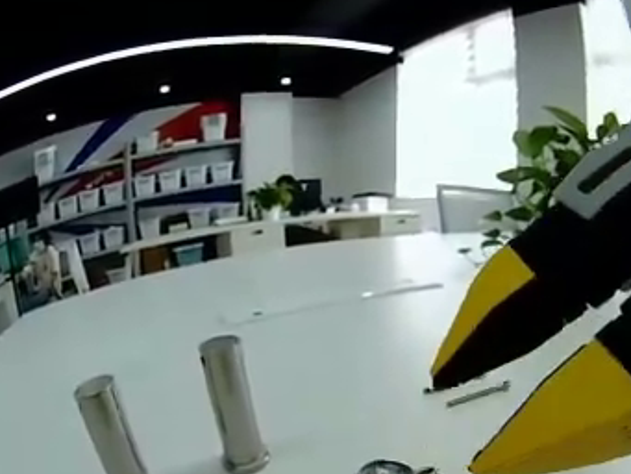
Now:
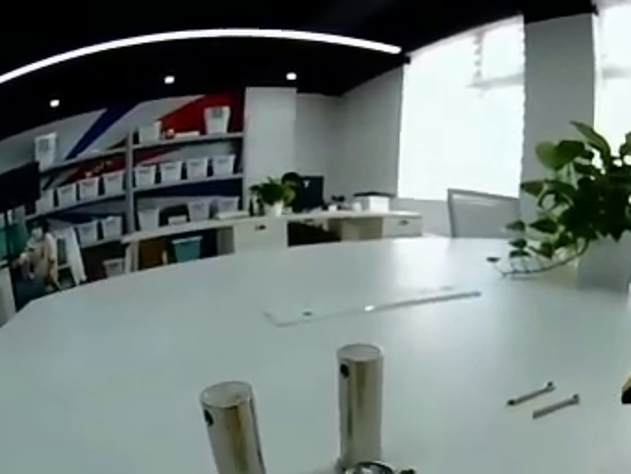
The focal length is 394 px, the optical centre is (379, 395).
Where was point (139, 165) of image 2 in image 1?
[138, 175]
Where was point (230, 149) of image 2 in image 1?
[228, 155]
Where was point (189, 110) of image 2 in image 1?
[186, 118]
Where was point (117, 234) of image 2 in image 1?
[118, 244]
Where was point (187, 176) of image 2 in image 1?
[187, 184]
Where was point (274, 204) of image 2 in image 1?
[272, 208]
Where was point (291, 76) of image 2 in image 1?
[286, 81]
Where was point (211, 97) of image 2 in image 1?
[208, 104]
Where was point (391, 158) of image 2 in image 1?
[388, 158]
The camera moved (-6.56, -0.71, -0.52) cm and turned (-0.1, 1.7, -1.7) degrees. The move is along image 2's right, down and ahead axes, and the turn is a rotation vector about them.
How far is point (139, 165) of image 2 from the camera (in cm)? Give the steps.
Match in image 1: (138, 175)
Lens distortion: too large to triangulate
Depth ≈ 352.1 cm
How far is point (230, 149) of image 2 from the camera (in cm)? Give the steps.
Match in image 1: (228, 155)
Lens distortion: too large to triangulate
Depth ≈ 406.8 cm
